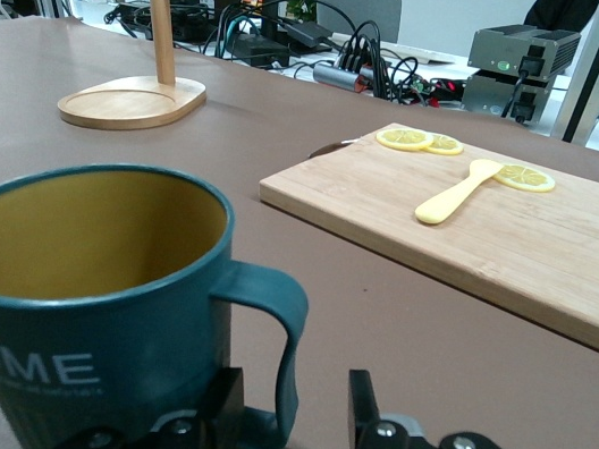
Question: If I'm looking through this camera, how far away is pixel <280, 255>? No need to be exact. Tell me briefly.
Answer: Depth: 30 centimetres.

Question: Pick the farther one: pixel <75, 208> or pixel <268, 17>. Tell me briefly.
Answer: Pixel <268, 17>.

Question: From where this photo was taken, how far away is pixel <342, 412>? No need to be exact. Answer in a sentence.
Answer: The camera is 19 centimetres from pixel <342, 412>.

Question: Pixel <320, 147> — depth? No need to be exact. Tell me briefly.
Answer: Maybe 48 centimetres.

Question: Estimate the camera's range to pixel <90, 357>. No need to be exact. Answer in a sentence.
Answer: I'd say 11 centimetres.

